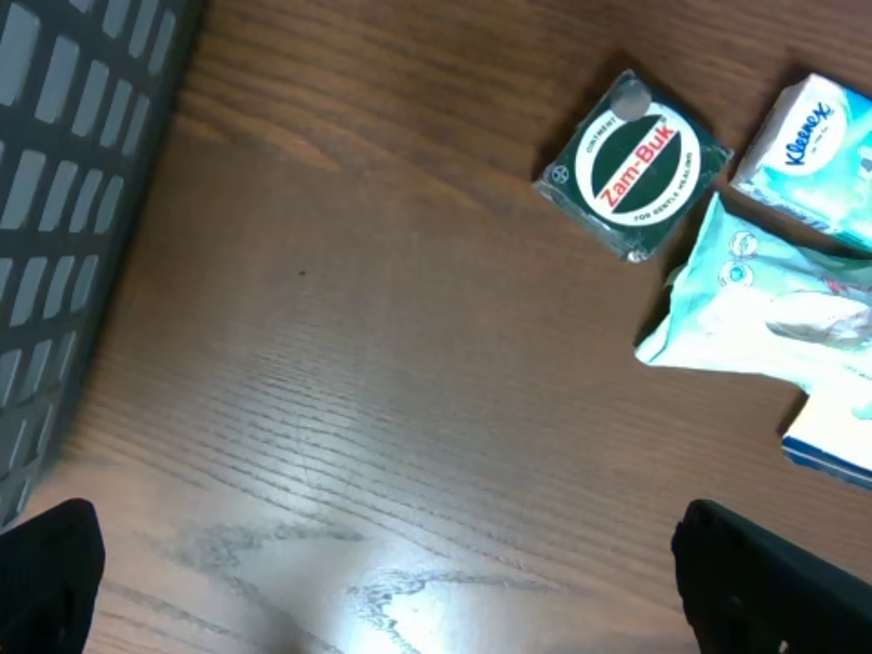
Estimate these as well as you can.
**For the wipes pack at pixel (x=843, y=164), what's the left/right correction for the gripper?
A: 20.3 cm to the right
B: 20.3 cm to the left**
A: 20.3 cm to the right

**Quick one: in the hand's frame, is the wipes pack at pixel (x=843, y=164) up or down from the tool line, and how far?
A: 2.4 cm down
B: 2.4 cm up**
B: 2.4 cm up

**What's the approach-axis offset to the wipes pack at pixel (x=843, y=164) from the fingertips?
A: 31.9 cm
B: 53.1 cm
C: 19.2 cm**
C: 19.2 cm

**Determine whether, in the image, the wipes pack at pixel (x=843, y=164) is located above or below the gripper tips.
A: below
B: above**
B: above

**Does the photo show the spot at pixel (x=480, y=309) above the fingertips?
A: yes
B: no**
A: yes

